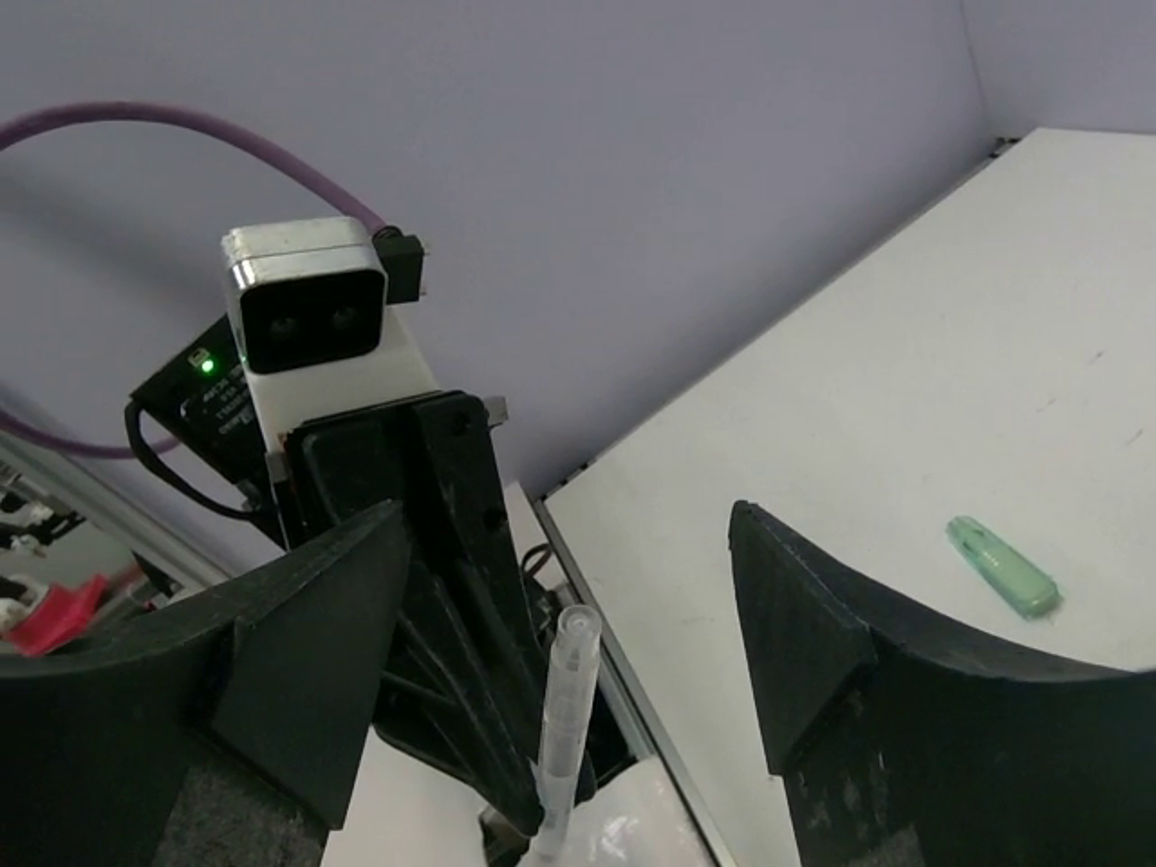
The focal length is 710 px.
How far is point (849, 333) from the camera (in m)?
0.713
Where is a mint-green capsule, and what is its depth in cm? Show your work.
Position in the image: (1025, 587)
Edge pixels: (956, 518), (1049, 611)
Size in the image = √((1049 − 956)² + (611 − 518)²) = 132 px
Real size ≈ 8.4 cm
Depth = focal length × real size / size in the image = 710 × 8.4 / 132 = 45.2 cm
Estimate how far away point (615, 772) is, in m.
0.505
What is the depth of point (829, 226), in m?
0.831
